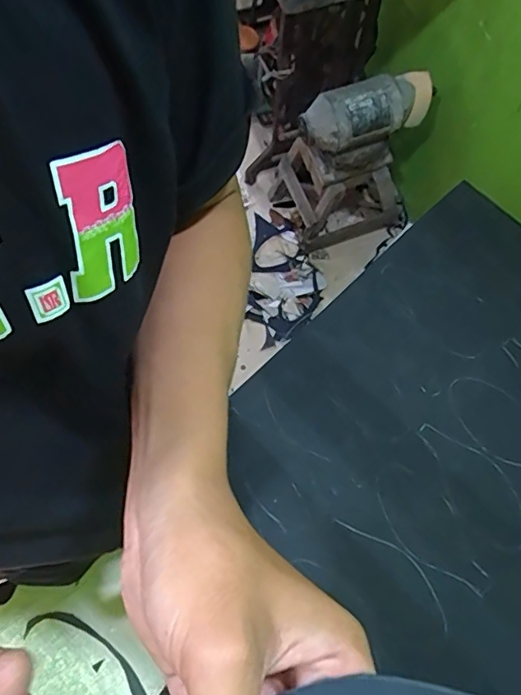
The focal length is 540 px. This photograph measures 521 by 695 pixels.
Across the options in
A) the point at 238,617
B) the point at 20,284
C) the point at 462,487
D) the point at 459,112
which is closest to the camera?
the point at 238,617

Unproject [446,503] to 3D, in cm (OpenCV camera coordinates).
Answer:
(22.6, 18.9, 66.2)

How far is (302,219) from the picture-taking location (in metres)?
1.48

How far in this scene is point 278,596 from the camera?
197mm

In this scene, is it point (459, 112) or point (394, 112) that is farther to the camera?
point (459, 112)

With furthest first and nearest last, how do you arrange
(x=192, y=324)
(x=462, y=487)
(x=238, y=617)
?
(x=462, y=487) > (x=192, y=324) > (x=238, y=617)

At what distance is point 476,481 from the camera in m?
0.67

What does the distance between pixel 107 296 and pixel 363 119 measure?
1.06 metres

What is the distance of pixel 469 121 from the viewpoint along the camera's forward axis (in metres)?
1.28

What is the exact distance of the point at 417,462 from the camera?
676 mm

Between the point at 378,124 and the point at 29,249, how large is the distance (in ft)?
3.62

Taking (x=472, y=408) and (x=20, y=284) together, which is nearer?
(x=20, y=284)

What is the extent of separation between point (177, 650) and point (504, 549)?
1.904ft

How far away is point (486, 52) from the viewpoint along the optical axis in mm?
1149

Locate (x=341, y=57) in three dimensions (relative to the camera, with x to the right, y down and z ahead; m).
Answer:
(0.207, -0.741, 1.392)

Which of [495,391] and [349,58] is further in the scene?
[349,58]

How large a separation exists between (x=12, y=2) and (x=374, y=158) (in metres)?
1.21

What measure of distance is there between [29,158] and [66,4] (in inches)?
2.18

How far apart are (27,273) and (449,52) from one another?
4.390ft

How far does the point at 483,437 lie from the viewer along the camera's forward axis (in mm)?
686

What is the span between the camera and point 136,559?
0.730 ft

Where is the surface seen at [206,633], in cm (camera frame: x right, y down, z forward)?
(-1.7, 9.1, 17.3)

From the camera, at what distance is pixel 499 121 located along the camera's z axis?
47.06 inches
